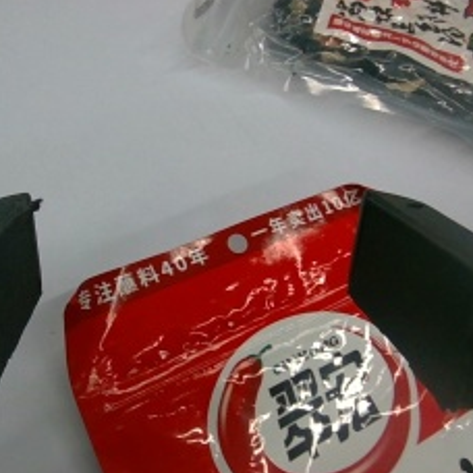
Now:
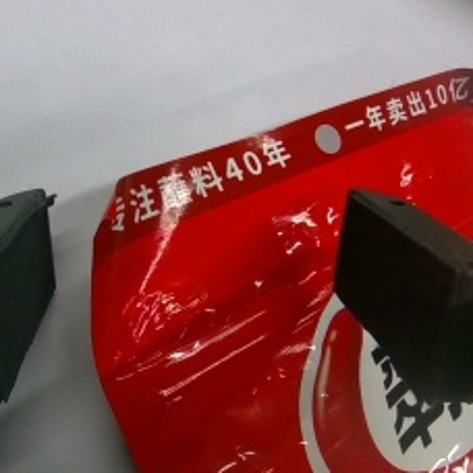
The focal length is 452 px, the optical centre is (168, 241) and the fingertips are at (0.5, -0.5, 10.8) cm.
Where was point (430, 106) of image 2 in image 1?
[326, 212]
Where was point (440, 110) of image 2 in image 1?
[336, 215]
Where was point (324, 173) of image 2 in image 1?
[234, 267]
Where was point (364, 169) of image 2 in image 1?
[266, 262]
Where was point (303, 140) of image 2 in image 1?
[219, 245]
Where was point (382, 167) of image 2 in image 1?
[282, 260]
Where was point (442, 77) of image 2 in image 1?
[335, 191]
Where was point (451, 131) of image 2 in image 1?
[345, 230]
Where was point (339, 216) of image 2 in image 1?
[245, 296]
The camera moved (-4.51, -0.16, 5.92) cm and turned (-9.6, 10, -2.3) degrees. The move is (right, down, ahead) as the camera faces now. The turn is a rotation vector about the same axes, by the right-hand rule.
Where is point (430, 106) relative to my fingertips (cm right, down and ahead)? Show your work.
In image 1: (326, 212)
Lens distortion: small
With the camera's turn undone = (326, 212) rotated by (9.6, -10, 2.3) degrees = (247, 142)
Parallax in x = 247 - 430 = -183 px
Pixels from centre = 247 - 168 = 79 px
Depth = (focal length * move right - pixels from centre * move ahead) / parallax = (452 * (-4.51) - 79 * 5.92) / (-183) = (-2038.52 - 467.68) / (-183) = -2506.2 / (-183) = 13.7 cm
Right of the camera = (x - centre x) * depth / focal length = (430 - 168) * 13.7 / 452 = 7.9 cm
Down from the camera = (y - centre y) * depth / focal length = (106 - 241) * 13.7 / 452 = -4.1 cm
From the fingertips = (right, down, depth) - fingertips = (7.9, -4.1, 13.7) - (0.5, -0.5, 10.8) = (7.4, -3.6, 2.9) cm
If I closed now, would that point be between the fingertips? no
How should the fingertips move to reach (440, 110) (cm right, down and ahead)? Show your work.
In image 1: (336, 215)
Lens distortion: small
With the camera's turn undone = (336, 215) rotated by (9.6, -10, 2.3) degrees = (256, 146)
Parallax in x = 256 - 440 = -184 px
Pixels from centre = 256 - 168 = 88 px
Depth = (focal length * move right - pixels from centre * move ahead) / parallax = (452 * (-4.51) - 88 * 5.92) / (-184) = (-2038.52 - 520.96) / (-184) = -2559.48 / (-184) = 13.9 cm
Right of the camera ~ 8.5 cm
Down from the camera ~ -4.1 cm
From the fingertips = (right, down, depth) - fingertips = (8.5, -4.1, 13.9) - (0.5, -0.5, 10.8) = (8.0, -3.6, 3.1) cm
If I closed now, would that point be between the fingertips? no
